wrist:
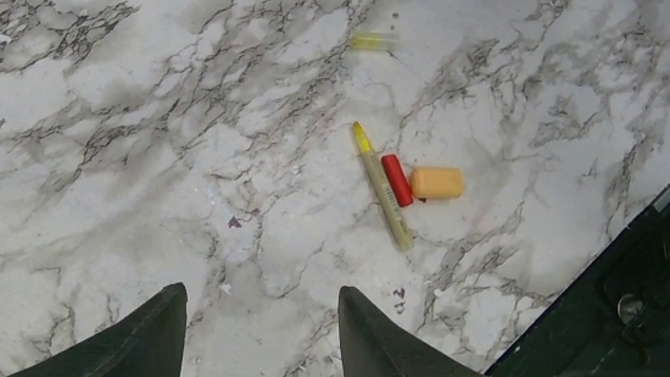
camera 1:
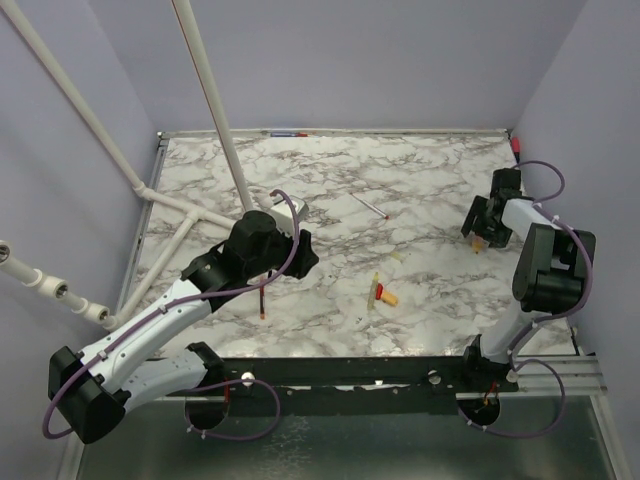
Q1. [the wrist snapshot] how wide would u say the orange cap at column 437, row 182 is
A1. roughly 0.023 metres

